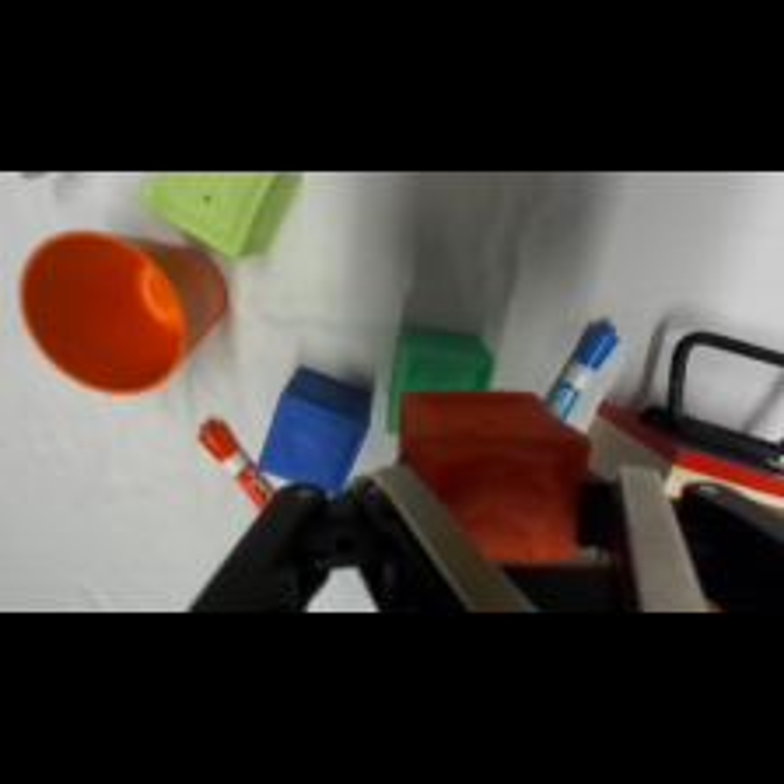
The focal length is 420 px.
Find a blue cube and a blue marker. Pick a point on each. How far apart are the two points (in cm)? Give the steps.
Blue cube: at (320, 425), depth: about 25.7 cm
Blue marker: at (600, 341), depth: about 26.9 cm
Offset across the image: about 18.4 cm
Depth offset = 26.9 - 25.7 = 1.2 cm
Distance = sqrt(offset across the image^2 + depth offset^2) = sqrt(18.4^2 + 1.2^2) = 18.4 cm
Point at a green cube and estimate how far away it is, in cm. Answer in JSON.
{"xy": [239, 215], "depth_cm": 21.6}
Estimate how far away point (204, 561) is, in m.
0.36
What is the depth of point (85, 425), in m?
0.32
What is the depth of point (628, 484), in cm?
10.3
